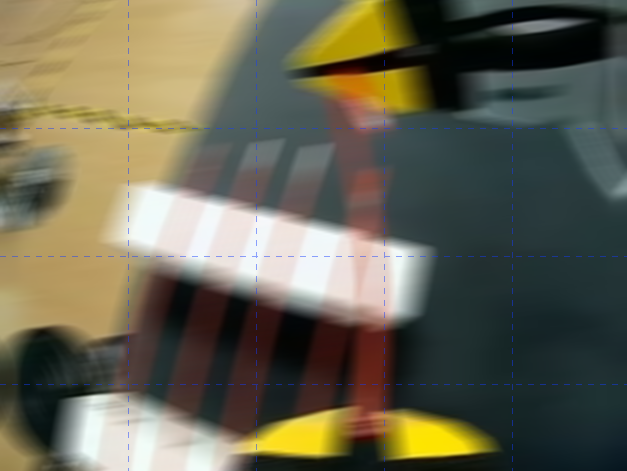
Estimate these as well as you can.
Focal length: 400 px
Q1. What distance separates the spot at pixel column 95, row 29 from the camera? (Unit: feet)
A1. 5.6 ft

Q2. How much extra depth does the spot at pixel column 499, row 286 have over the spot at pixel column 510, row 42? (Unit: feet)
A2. 1.0 ft

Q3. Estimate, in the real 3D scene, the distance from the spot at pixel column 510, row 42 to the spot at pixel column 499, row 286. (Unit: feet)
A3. 1.2 ft

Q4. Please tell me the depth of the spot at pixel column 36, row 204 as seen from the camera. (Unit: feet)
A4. 4.4 ft

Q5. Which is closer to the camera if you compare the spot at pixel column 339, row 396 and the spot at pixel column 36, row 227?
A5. the spot at pixel column 339, row 396

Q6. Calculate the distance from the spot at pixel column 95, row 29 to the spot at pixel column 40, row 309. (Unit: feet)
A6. 4.7 ft

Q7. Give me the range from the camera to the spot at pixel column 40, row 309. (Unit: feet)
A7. 4.0 ft

